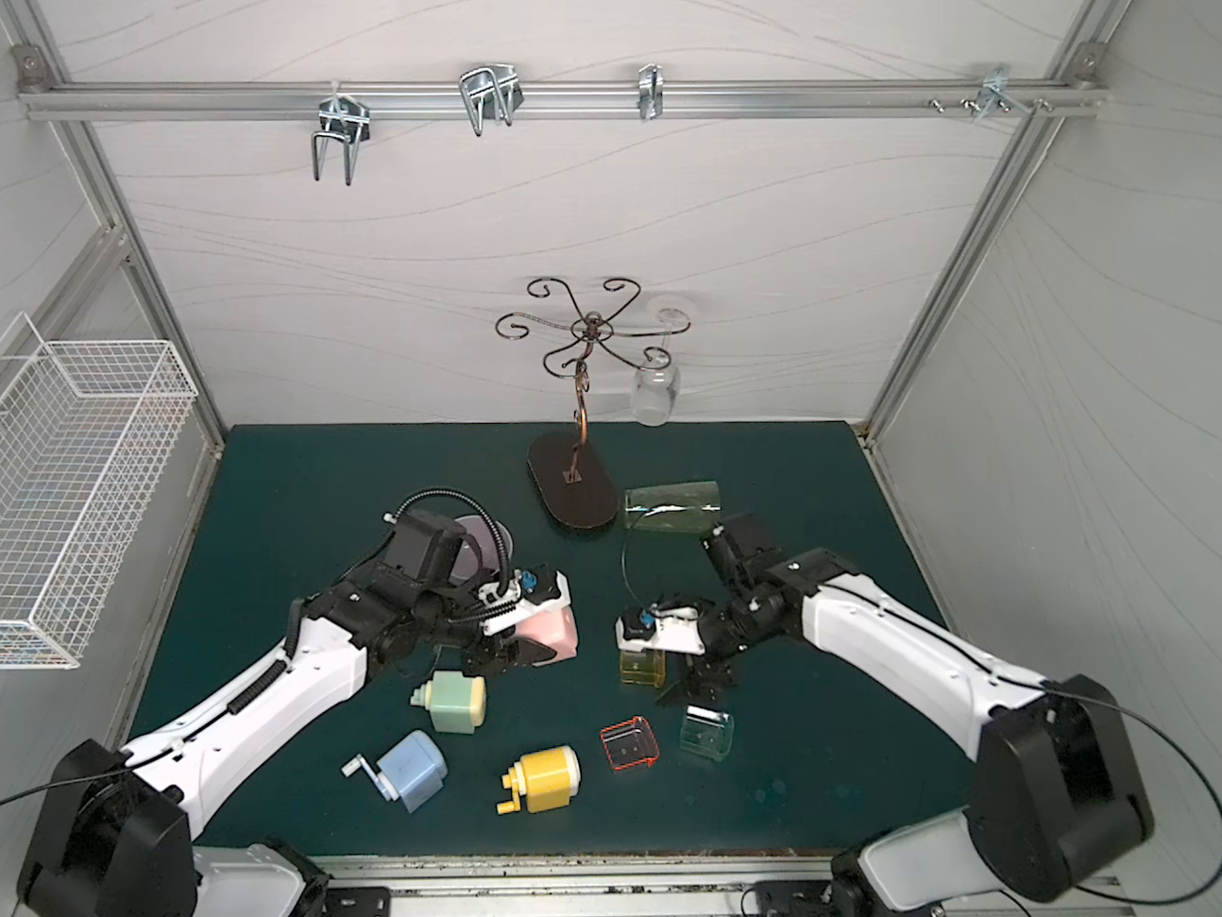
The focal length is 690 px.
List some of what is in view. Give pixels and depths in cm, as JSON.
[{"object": "red clear tray", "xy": [631, 743], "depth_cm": 87.9}, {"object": "yellow pencil sharpener", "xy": [541, 779], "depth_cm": 77.4}, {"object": "copper wine glass stand", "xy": [572, 471], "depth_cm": 114.2}, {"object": "green clear tray", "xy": [704, 729], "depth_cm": 91.7}, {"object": "clear hanging wine glass", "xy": [656, 385], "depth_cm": 100.6}, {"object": "white wire basket", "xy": [11, 531], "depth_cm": 69.9}]
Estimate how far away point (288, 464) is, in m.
1.20
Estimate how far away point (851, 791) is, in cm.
84.5
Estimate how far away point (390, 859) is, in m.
0.81
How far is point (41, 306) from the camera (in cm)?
81.3
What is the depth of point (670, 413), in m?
1.03
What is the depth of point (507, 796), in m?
0.80
